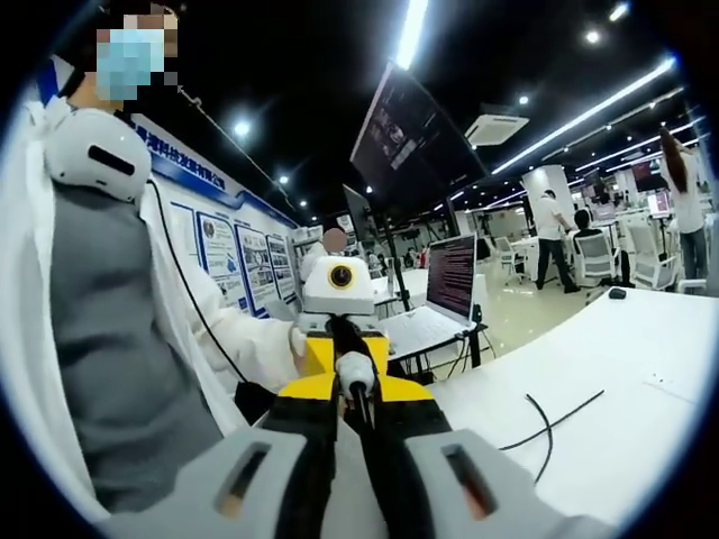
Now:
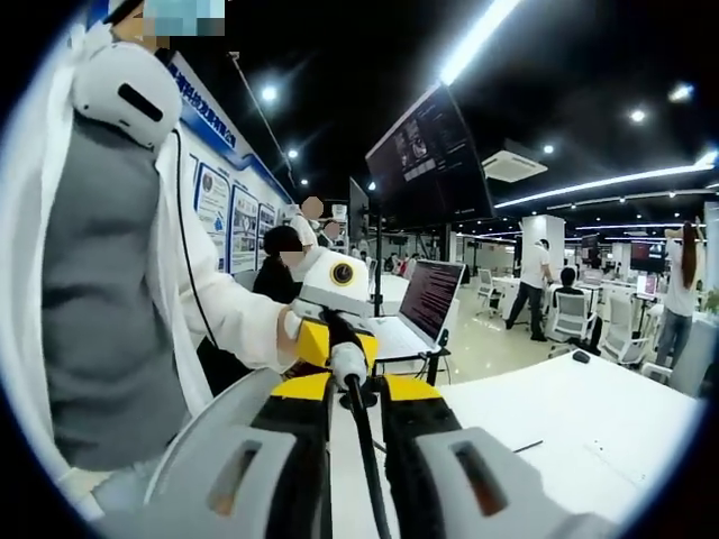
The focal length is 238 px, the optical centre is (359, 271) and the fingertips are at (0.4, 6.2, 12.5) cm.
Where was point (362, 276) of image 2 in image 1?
[361, 273]
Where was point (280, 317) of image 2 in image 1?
[289, 336]
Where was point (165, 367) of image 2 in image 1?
[194, 404]
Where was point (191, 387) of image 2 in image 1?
[226, 423]
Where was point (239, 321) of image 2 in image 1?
[253, 349]
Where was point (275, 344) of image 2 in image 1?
[293, 365]
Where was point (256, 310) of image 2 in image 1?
[267, 335]
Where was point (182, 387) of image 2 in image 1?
[217, 423]
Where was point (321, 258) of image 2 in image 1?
[316, 266]
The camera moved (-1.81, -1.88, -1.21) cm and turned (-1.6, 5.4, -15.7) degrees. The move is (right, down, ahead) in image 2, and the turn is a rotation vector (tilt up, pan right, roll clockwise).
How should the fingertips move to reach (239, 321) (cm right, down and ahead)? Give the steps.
In image 1: (253, 349)
Lens distortion: too large to triangulate
Estimated depth ≈ 31.4 cm
Right of the camera ≈ -17.7 cm
Down from the camera ≈ 7.4 cm
From the fingertips = (right, down, depth) − fingertips = (-17.7, 7.4, 31.4) − (0.4, 6.2, 12.5) = (-18.1, 1.2, 18.9) cm
If I closed now, would that point be between the fingertips? no
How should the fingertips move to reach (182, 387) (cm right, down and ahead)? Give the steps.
In image 1: (217, 423)
Lens distortion: large, but it mostly cancels out here
With the camera's turn undone = (217, 423) rotated by (1.6, -5.4, 15.7) degrees = (149, 375)
Parallax in x = 149 − 182 = -33 px
Pixels from centre = 149 − 359 = -210 px
Depth = (focal length × move right − pixels from centre × move ahead) ÷ parallax = (238 × (-1.81) − (-210) × (-1.21)) ÷ (-33) = (-430.78 − 254.1) ÷ (-33) = -684.88 ÷ (-33) = 20.8 cm
Right of the camera ≈ -22.1 cm
Down from the camera ≈ 14.5 cm
From the fingertips = (right, down, depth) − fingertips = (-22.1, 14.5, 20.8) − (0.4, 6.2, 12.5) = (-22.5, 8.3, 8.3) cm
If I closed now, would that point be between the fingertips? no
